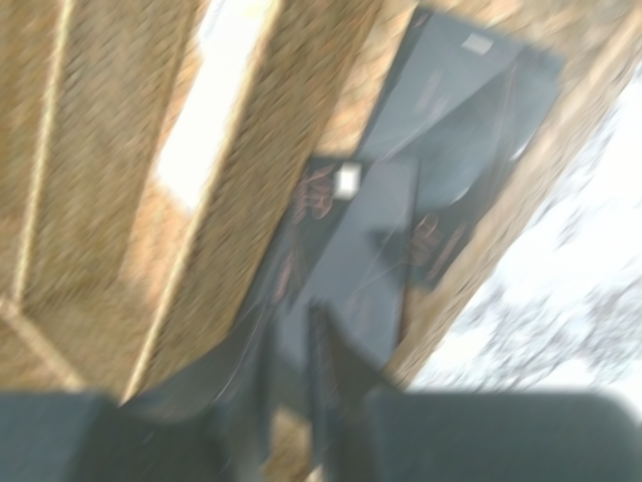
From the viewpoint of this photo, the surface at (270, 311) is 0.130 meters away.
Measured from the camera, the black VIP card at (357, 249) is 0.192 meters away.
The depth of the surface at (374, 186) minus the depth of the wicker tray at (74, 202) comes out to -0.037 meters.
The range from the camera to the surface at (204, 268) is 0.179 meters.
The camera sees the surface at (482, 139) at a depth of 0.161 meters.
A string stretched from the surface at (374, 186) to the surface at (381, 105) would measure 0.031 meters.
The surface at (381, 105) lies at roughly 0.176 meters from the camera.
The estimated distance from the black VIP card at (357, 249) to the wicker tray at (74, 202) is 0.139 meters.
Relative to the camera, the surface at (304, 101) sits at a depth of 0.167 meters.
